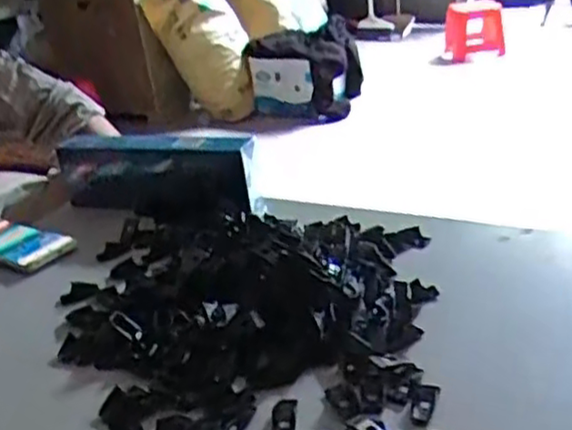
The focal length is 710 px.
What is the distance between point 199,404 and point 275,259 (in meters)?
0.17

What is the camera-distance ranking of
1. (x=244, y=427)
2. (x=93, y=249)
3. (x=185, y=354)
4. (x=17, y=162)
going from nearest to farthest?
(x=244, y=427) < (x=185, y=354) < (x=93, y=249) < (x=17, y=162)

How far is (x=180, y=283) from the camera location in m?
0.70

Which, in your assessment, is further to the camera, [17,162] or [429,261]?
[17,162]

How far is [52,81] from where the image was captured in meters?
1.18

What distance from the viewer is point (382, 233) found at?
31.15 inches

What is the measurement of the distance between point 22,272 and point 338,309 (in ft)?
1.37

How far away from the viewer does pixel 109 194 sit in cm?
102.3

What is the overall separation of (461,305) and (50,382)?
389mm

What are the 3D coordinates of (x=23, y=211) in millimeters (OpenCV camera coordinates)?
(-471, -6, 1268)

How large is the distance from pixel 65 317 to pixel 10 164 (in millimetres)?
829

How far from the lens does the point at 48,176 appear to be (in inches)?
50.64

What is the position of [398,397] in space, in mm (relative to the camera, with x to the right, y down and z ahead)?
(88, 143, 555)

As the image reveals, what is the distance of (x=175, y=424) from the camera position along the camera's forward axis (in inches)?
21.88

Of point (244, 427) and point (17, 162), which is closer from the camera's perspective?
point (244, 427)

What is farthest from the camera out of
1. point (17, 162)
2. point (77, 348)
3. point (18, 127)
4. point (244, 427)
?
point (17, 162)

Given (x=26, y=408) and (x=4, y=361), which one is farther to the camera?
(x=4, y=361)

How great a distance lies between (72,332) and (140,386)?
13.1cm

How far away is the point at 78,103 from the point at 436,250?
0.70 m

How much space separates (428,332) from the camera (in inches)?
24.92

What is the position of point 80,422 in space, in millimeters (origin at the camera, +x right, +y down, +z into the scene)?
(-172, 173, 590)

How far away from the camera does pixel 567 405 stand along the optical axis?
0.57 metres

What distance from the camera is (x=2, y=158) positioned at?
1525 millimetres
